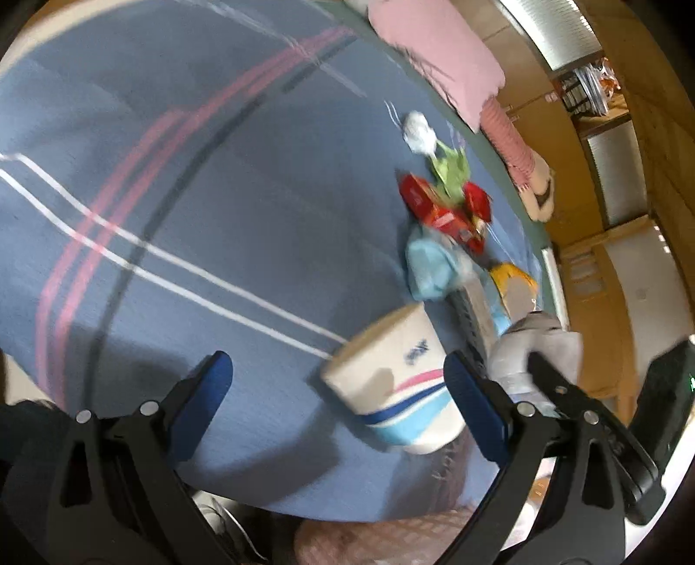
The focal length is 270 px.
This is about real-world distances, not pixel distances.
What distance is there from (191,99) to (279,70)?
0.112 metres

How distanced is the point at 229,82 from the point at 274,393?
0.758ft

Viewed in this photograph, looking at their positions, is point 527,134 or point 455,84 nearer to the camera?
point 455,84

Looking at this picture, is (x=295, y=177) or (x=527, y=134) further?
(x=527, y=134)

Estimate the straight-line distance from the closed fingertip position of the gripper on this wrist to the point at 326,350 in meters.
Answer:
0.031

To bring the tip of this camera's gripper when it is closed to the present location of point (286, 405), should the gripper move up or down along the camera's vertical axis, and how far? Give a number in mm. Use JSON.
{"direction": "down", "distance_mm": 34}

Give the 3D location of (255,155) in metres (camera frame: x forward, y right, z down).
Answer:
(0.161, -0.056, -0.085)

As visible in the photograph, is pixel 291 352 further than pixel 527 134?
No

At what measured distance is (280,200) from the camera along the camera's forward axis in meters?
0.165

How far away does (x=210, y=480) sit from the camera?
0.097 metres

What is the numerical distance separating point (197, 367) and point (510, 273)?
332mm

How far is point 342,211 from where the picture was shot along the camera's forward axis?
0.198 m

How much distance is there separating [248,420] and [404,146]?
325 mm

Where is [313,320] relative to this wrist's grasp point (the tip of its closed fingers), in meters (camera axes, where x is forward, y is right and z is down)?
(0.029, -0.014, -0.011)

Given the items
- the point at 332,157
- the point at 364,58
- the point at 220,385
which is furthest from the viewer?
the point at 364,58

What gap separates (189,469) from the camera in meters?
0.094

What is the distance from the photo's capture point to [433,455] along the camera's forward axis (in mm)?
195

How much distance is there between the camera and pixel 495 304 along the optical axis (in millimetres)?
281

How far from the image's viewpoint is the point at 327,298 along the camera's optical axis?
0.555 feet

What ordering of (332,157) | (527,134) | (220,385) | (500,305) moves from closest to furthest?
1. (220,385)
2. (332,157)
3. (500,305)
4. (527,134)

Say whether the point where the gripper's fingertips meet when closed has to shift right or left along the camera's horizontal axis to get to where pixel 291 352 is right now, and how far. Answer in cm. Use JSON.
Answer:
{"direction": "left", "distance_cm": 2.6}

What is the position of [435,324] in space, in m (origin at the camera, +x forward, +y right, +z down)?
(0.235, 0.092, 0.041)

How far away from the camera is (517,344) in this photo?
145mm

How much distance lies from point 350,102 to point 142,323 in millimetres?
290

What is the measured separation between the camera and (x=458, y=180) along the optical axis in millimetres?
295

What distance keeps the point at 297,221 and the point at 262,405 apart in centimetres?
11.4

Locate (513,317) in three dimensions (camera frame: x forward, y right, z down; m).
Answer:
(0.281, 0.222, 0.047)
